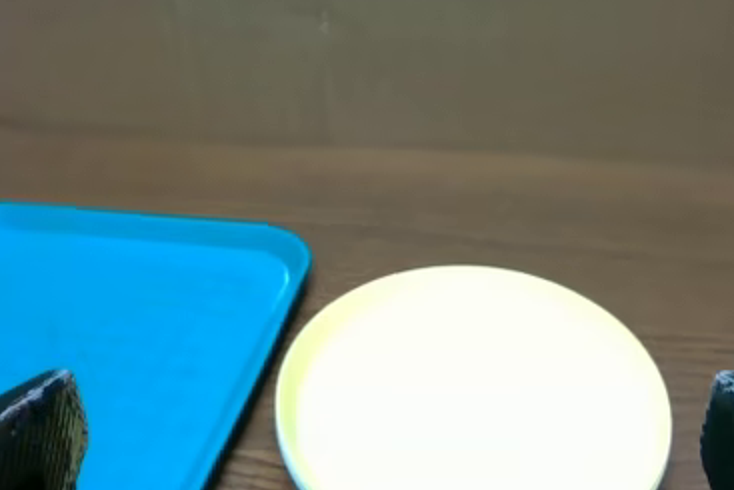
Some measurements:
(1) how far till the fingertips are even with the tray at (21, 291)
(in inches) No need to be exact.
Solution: 11 in
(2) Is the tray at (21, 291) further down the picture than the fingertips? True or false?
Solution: false
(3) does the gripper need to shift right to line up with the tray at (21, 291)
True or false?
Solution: false
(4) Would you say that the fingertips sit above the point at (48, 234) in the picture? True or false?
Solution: false
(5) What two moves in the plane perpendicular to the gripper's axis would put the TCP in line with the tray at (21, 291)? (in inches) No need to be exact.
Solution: 10 in to the left, then 7 in down
